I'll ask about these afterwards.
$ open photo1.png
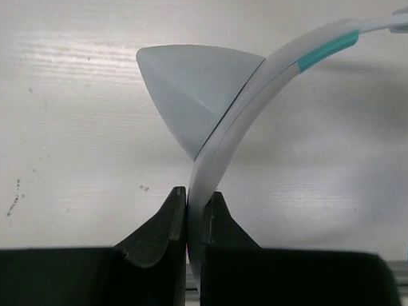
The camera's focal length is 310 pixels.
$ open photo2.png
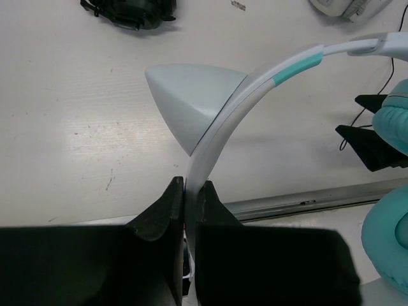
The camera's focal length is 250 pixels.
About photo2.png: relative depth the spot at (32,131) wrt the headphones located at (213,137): 32.1 cm.
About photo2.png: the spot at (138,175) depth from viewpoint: 46.8 cm.
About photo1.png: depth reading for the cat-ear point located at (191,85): 11.6 cm.
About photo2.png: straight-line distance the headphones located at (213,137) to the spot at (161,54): 40.6 cm.
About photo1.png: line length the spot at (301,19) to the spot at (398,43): 9.6 cm.
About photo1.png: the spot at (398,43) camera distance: 28.5 cm.
